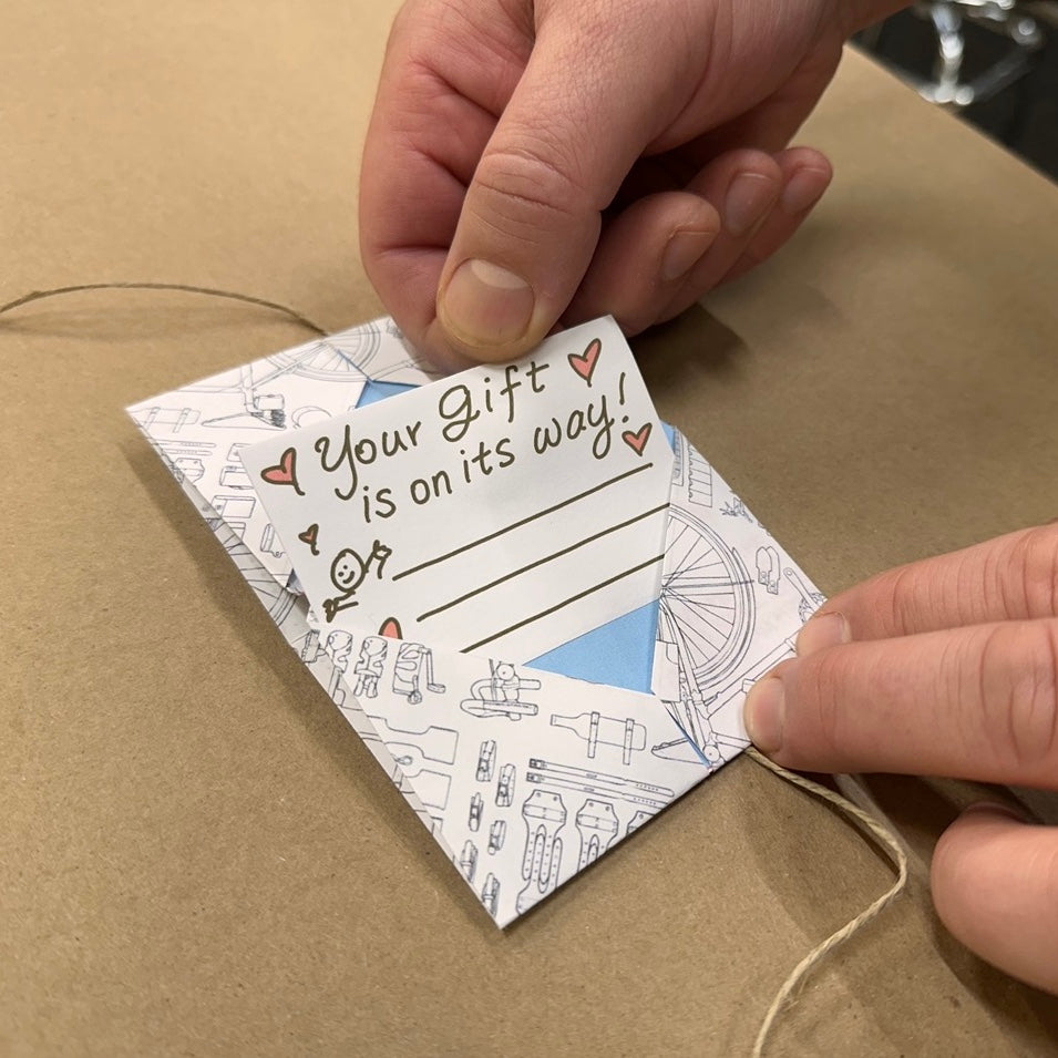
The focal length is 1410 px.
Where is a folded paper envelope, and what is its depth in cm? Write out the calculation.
Location: (495, 581)
Edges: (218, 376), (728, 758)
Size in the image = sqrt((728 - 218)^2 + (758 - 376)^2) = 637 px
True size: about 10.3 cm
Depth = focal length * true size / size in the image = 1410 * 10.3 / 637 = 22.8 cm
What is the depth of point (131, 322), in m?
0.27
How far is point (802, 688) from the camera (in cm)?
21.7
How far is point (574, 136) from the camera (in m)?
0.23
